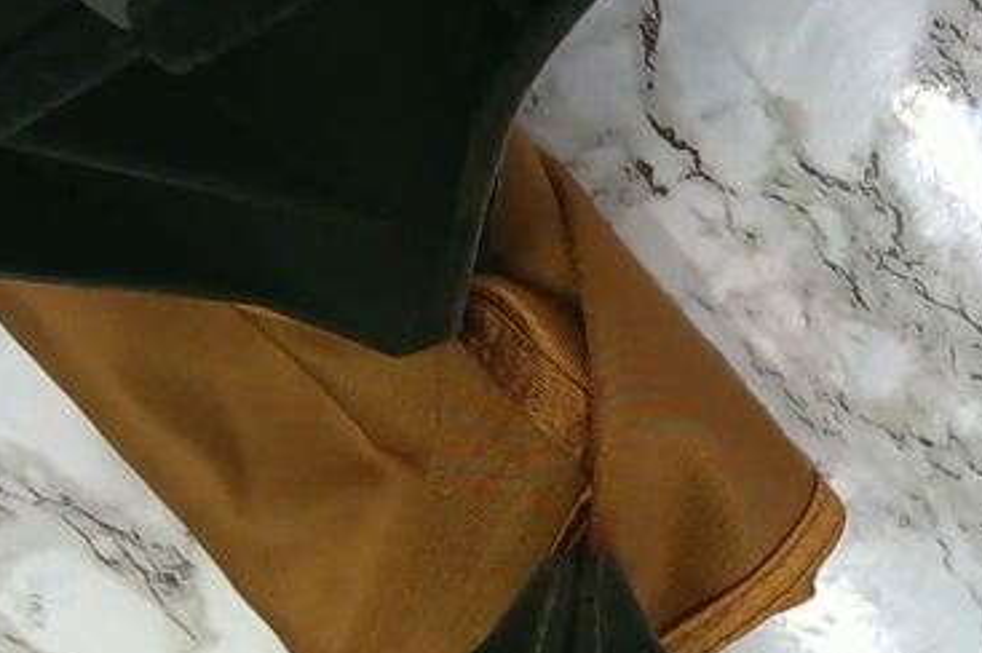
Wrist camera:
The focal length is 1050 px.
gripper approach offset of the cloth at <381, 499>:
1.9 centimetres
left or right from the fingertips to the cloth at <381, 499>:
left
